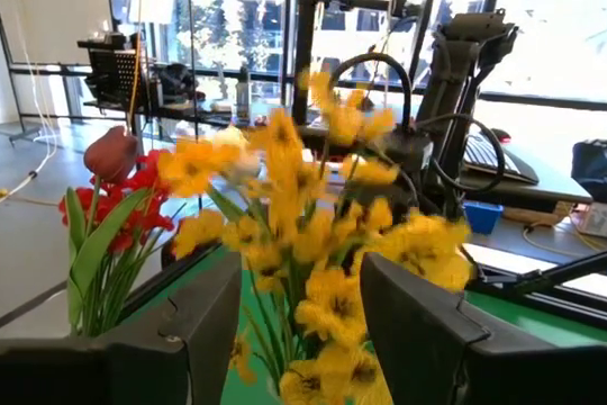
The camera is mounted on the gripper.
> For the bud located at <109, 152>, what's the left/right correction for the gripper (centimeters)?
13.6 left
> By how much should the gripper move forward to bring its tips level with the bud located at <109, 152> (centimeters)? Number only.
18.3
